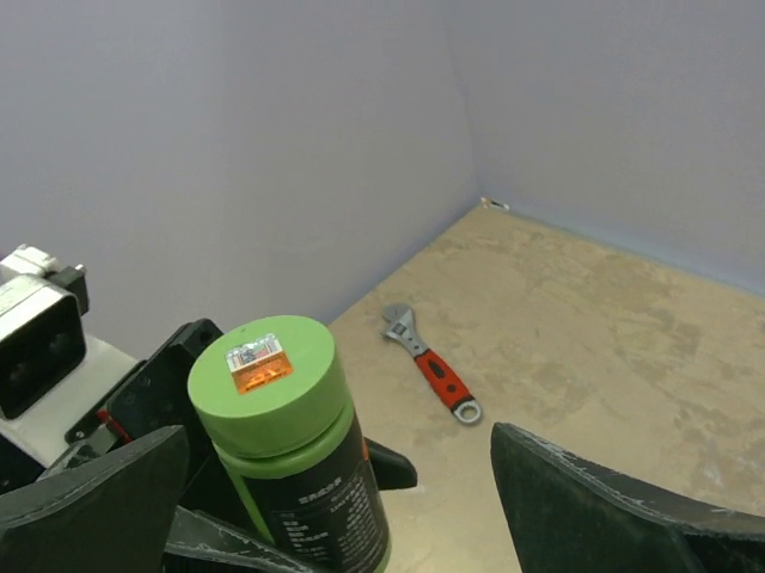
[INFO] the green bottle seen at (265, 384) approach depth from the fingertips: 0.6 in
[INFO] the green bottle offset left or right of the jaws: 0.8 in to the left
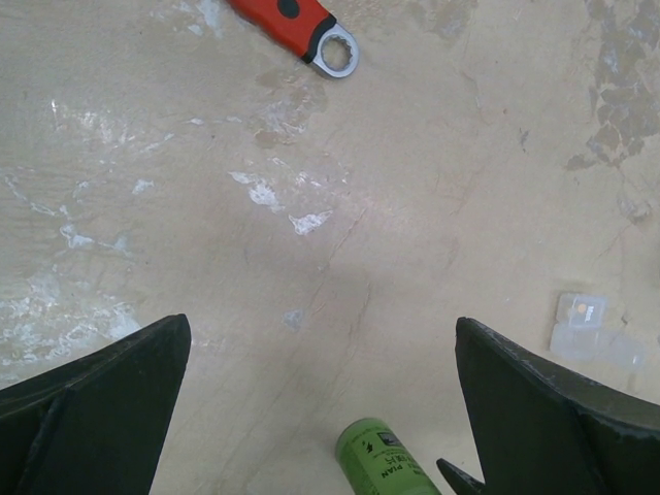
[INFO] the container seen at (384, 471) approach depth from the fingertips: 0.4 in
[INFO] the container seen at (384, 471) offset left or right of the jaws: 1.4 in to the right
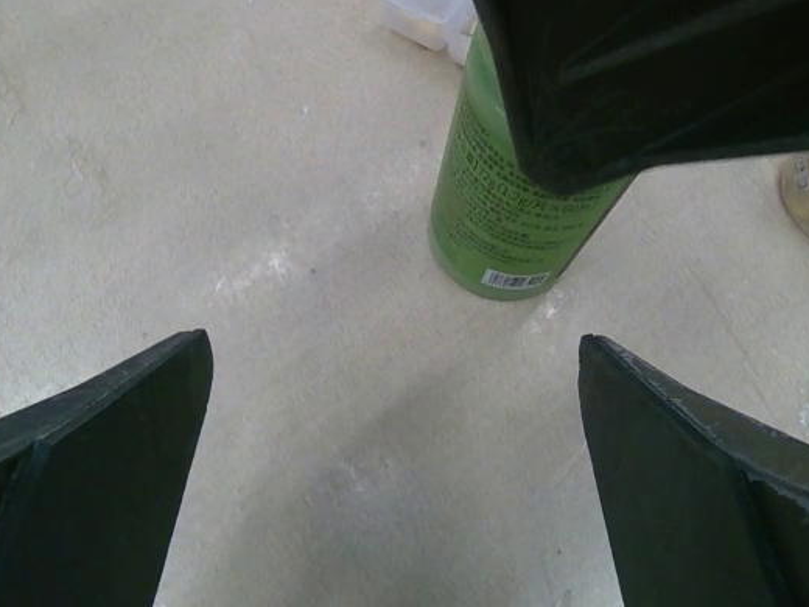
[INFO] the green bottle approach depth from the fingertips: 1.5 in
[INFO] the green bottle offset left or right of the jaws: 1.2 in to the right
